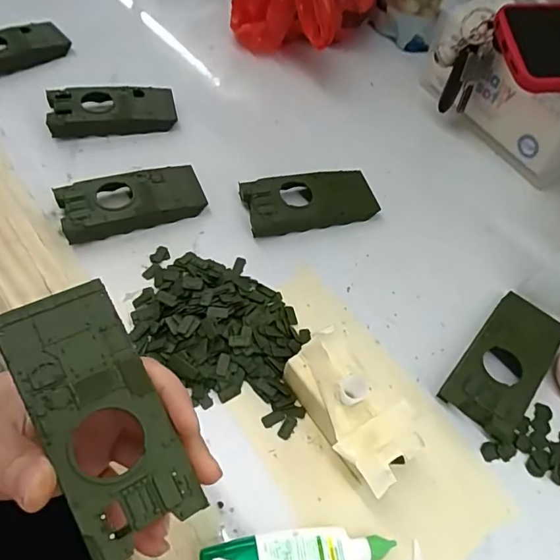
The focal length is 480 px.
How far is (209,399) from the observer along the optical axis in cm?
30.0

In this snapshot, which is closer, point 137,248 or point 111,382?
point 111,382

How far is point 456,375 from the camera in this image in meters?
0.309

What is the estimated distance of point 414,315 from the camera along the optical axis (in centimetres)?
34.8

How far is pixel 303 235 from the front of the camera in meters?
0.376

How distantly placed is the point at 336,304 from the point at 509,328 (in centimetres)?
11.8

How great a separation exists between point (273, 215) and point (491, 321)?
173mm

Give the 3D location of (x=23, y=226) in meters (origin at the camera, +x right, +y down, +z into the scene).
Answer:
(-0.189, -0.040, 0.356)

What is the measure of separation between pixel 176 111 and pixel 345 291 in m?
0.225

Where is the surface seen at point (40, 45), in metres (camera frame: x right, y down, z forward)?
(-0.228, -0.223, 0.459)

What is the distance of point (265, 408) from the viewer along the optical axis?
0.301m

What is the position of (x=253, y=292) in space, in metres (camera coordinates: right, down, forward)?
(-0.019, 0.009, 0.337)

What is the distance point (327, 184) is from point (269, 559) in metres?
0.263

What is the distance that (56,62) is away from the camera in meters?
0.463

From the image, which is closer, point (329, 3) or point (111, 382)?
point (111, 382)

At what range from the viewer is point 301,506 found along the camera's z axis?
271 millimetres

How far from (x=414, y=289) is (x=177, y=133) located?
248 millimetres

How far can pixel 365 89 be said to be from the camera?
0.498 meters

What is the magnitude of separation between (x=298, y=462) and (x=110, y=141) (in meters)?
0.308

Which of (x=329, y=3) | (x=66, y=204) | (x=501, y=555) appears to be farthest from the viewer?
(x=329, y=3)

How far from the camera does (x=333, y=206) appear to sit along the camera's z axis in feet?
1.238

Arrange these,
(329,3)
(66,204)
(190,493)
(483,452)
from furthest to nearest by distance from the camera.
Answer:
(329,3)
(66,204)
(483,452)
(190,493)
